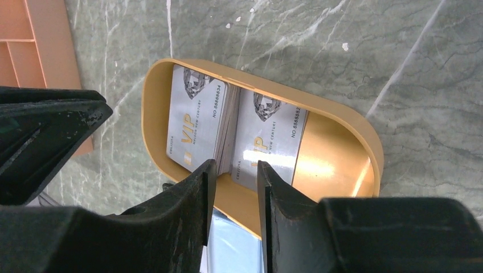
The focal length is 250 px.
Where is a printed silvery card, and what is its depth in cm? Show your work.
Pixel: (270, 119)
Opposite edges: (235, 136), (298, 150)
Span in the image = sqrt((298 - 235)^2 + (150 - 136)^2) = 65 px
True span: about 5.3 cm
Depth = focal length * true span / span in the image = 250 * 5.3 / 65 = 20.4 cm
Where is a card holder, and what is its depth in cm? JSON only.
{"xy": [339, 166], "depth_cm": 16.8}
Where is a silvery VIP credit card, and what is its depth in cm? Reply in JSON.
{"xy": [198, 91], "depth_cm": 18.8}
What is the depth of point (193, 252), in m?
0.087
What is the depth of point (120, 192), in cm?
37.1
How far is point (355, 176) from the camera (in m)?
0.163
